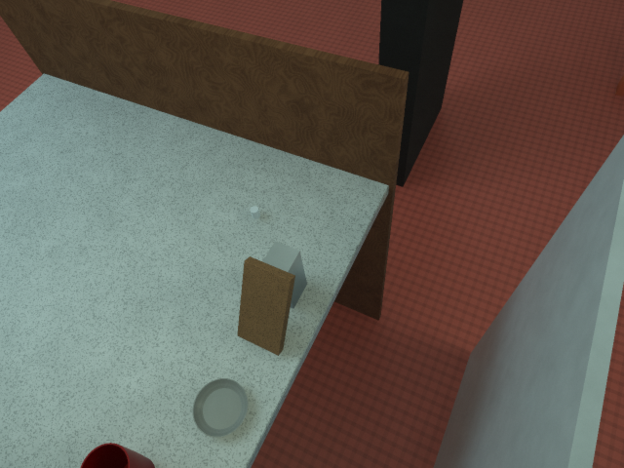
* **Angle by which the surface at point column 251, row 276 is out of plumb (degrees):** 31
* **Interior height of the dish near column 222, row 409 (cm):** 1
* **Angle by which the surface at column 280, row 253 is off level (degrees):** 0
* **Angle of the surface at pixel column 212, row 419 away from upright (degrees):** 89
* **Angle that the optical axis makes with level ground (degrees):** 58
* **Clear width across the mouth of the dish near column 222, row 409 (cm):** 9
